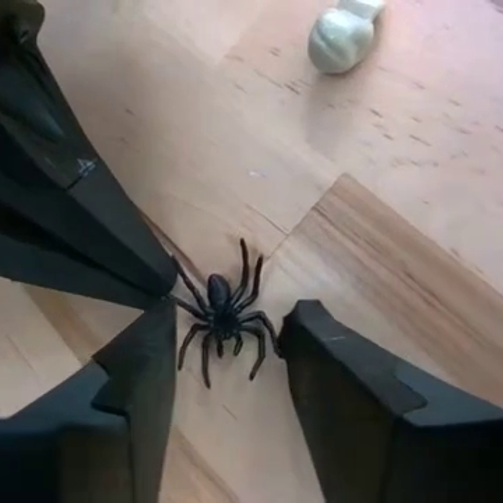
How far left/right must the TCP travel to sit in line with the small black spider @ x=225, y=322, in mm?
3 to the left

